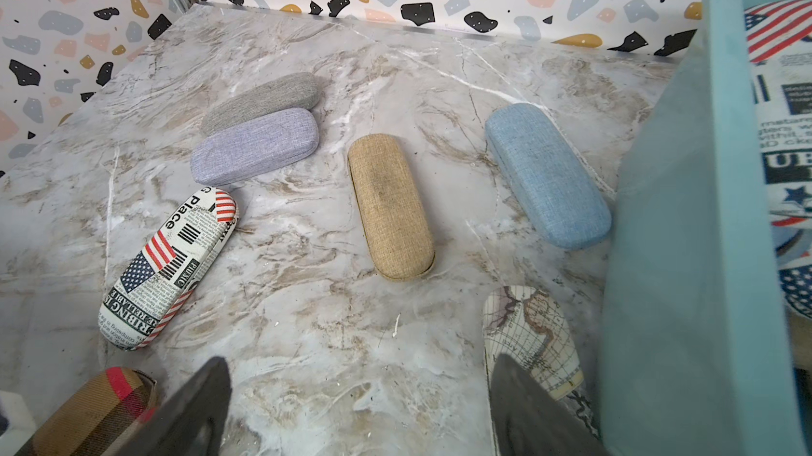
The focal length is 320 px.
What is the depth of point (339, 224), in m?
0.345
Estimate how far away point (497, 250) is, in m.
0.303
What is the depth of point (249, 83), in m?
0.506
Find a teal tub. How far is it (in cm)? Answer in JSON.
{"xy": [666, 276], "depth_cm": 16.8}
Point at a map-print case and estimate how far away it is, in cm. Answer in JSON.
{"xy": [530, 336], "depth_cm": 22.8}
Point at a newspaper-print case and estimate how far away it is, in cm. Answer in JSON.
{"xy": [170, 266], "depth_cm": 31.8}
